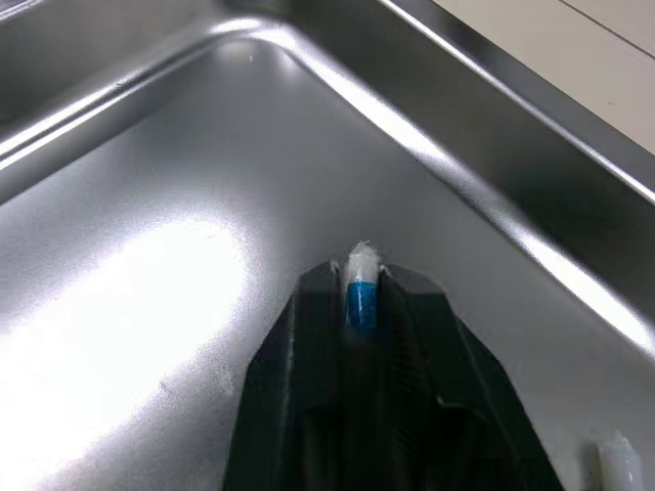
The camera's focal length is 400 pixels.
Prompt: depth of the blue-white capsule seen at (361, 299)
Response: It's about 96 millimeters away.

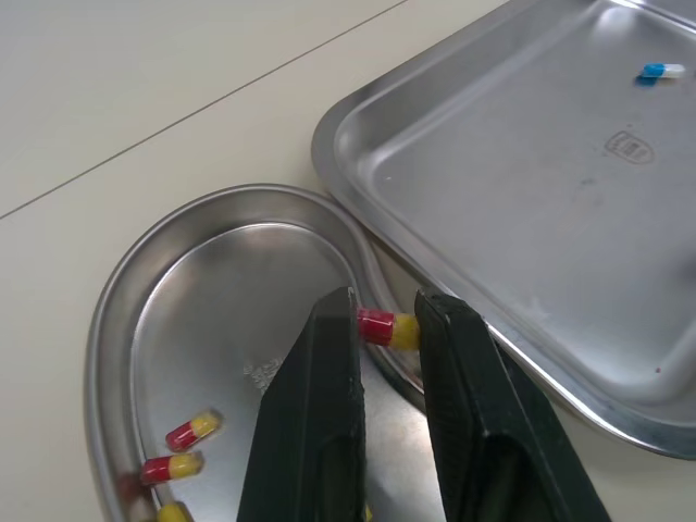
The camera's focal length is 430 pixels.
Prompt: depth of the red-yellow capsule seen at (386, 326)
Response: It's about 94 millimeters away.

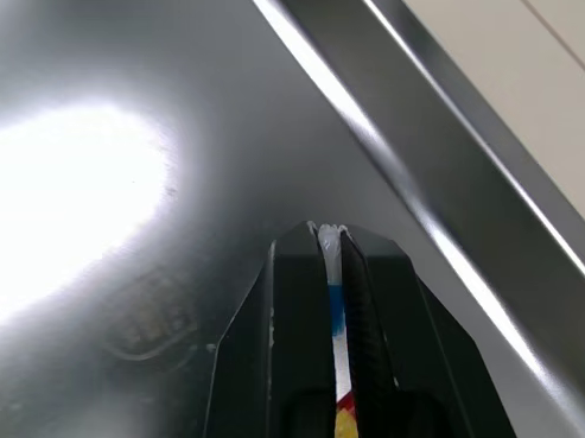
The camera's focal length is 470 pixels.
Prompt: depth of the point at (565, 232)
Response: It's about 141 millimeters away.

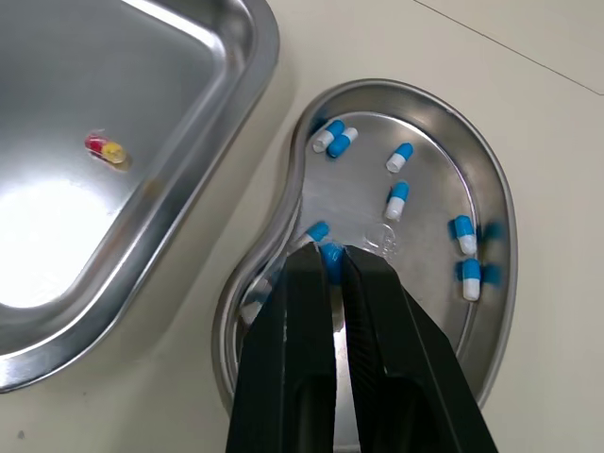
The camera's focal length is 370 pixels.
Prompt: depth of the blue-white capsule seen at (330, 250)
Response: It's about 98 millimeters away.

